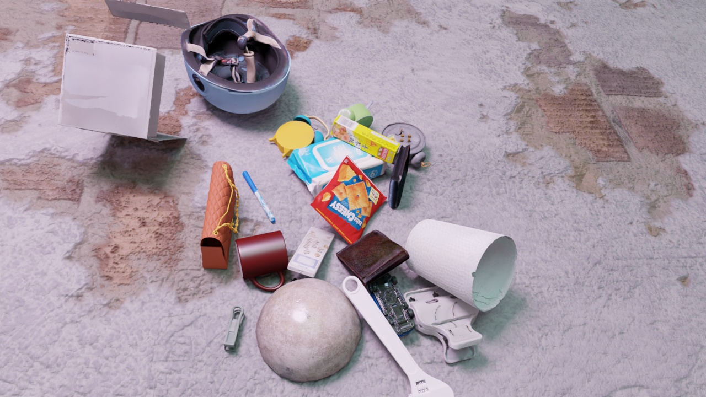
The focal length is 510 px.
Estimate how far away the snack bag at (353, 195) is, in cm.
100.9
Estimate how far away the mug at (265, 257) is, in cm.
91.6
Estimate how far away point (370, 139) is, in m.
1.05
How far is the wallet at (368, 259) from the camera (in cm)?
93.6
